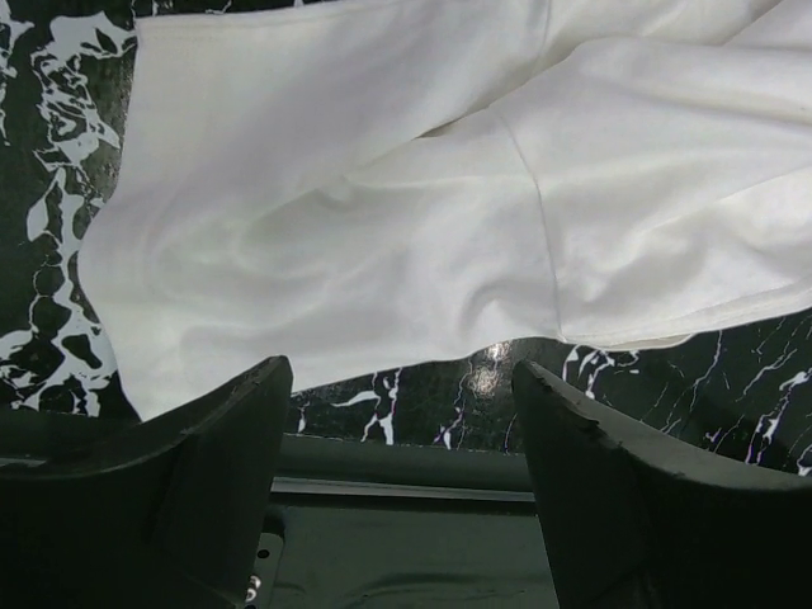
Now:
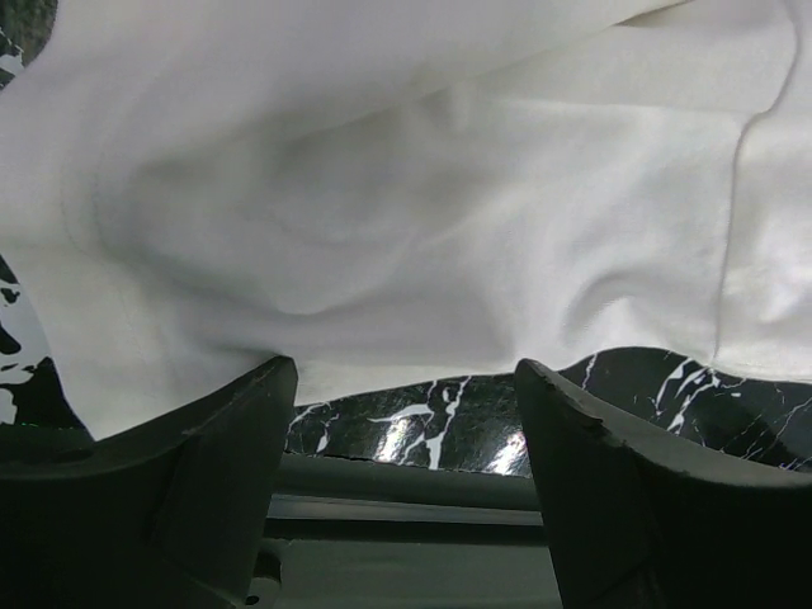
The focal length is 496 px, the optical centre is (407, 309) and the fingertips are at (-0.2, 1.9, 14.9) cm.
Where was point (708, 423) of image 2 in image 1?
[619, 397]
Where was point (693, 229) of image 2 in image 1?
[527, 246]
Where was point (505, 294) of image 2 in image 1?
[410, 305]
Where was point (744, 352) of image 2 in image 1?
[576, 326]
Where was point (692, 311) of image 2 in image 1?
[538, 302]
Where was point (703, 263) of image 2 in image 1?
[540, 268]
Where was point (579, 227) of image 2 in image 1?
[452, 255]
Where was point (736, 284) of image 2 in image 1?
[564, 279]
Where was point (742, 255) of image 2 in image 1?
[560, 259]
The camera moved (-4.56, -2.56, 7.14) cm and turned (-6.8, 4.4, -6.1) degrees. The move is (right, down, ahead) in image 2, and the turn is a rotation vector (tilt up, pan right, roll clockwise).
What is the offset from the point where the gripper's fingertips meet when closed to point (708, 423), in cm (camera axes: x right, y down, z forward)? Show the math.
Same point in image 1: (619, 397)
Lens distortion: small
Without the rotation = (619, 397) rotated by (6.8, -4.4, 6.1) degrees = (565, 355)
Shift in x = 565 − 708 = -143 px
Pixels from centre = 565 − 407 = 158 px
Depth = (focal length × move right − pixels from centre × move ahead) ÷ shift = (496 × (-4.56) − 158 × 7.14) ÷ (-143) = (-2261.76 − 1128.12) ÷ (-143) = -3389.88 ÷ (-143) = 23.7 cm
Right of the camera = (x − centre x) × depth ÷ focal length = (708 − 407) × 23.7 ÷ 496 = 14.4 cm
Down from the camera = (y − centre y) × depth ÷ focal length = (423 − 309) × 23.7 ÷ 496 = 5.4 cm
Offset = (right, down, depth) − fingertips = (14.4, 5.4, 23.7) − (-0.2, 1.9, 14.9) = (14.6, 3.5, 8.8) cm
Between the fingers? no
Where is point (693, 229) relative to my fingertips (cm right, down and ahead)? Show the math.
Same point in image 1: (527, 246)
Lens distortion: small
Without the rotation = (527, 246) rotated by (6.8, -4.4, 6.1) degrees = (499, 198)
Shift in x = 499 − 693 = -194 px
Pixels from centre = 499 − 407 = 92 px
Depth = (focal length × move right − pixels from centre × move ahead) ÷ shift = (496 × (-4.56) − 92 × 7.14) ÷ (-194) = (-2261.76 − 656.88) ÷ (-194) = -2918.64 ÷ (-194) = 15.0 cm
Right of the camera = (x − centre x) × depth ÷ focal length = (693 − 407) × 15.0 ÷ 496 = 8.6 cm
Down from the camera = (y − centre y) × depth ÷ focal length = (229 − 309) × 15.0 ÷ 496 = -2.4 cm
Offset = (right, down, depth) − fingertips = (8.6, -2.4, 15.0) − (-0.2, 1.9, 14.9) = (8.8, -4.3, 0.1) cm
Between the fingers? no
